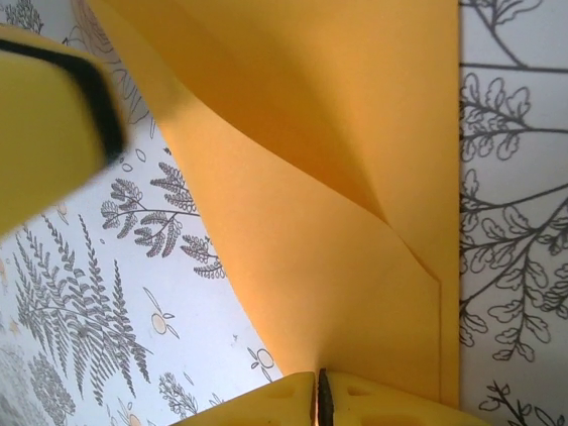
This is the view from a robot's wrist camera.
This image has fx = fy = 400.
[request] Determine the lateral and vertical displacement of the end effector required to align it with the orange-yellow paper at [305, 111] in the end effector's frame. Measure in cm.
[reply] 0.4 centimeters left and 6.2 centimeters up.
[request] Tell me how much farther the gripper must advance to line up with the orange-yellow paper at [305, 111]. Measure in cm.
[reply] About 1.1 centimeters.
